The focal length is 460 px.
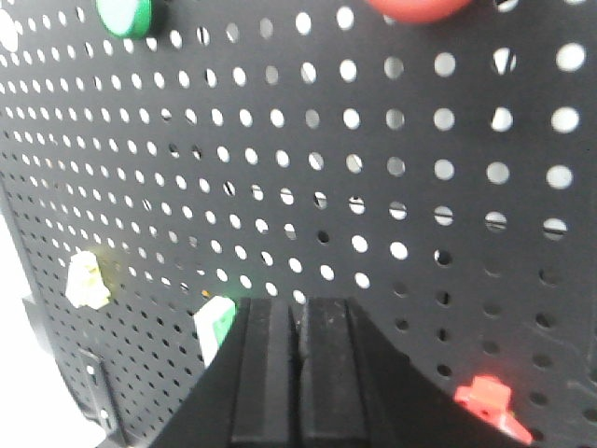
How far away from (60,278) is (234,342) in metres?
0.30

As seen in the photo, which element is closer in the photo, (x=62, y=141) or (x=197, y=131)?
(x=197, y=131)

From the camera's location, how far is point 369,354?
0.09 m

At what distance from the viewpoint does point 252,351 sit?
0.09m

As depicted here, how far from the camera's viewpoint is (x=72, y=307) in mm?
352

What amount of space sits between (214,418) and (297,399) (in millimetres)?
15

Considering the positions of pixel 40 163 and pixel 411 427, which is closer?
pixel 411 427

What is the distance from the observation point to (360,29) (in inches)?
5.60

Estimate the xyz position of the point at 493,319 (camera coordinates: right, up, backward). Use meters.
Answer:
(0.066, -0.037, -0.156)

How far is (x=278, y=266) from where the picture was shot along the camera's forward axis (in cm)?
20.4

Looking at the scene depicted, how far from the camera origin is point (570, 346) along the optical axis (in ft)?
0.48

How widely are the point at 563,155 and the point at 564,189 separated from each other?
0.39 inches

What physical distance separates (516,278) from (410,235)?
0.115 feet

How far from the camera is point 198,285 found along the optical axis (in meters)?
0.24

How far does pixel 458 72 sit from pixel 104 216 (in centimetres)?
21.6

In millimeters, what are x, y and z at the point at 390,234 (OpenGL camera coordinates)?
(34, -9, -165)

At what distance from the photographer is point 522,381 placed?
0.520 feet

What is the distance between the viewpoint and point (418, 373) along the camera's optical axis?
79mm

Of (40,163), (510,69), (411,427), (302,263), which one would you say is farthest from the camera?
(40,163)

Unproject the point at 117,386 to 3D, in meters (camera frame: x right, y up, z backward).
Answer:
(-0.140, -0.138, -0.363)

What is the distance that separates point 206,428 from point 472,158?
108 millimetres

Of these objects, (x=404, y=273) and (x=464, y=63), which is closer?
(x=464, y=63)

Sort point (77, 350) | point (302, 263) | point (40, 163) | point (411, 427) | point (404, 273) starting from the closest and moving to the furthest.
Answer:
point (411, 427) < point (404, 273) < point (302, 263) < point (40, 163) < point (77, 350)
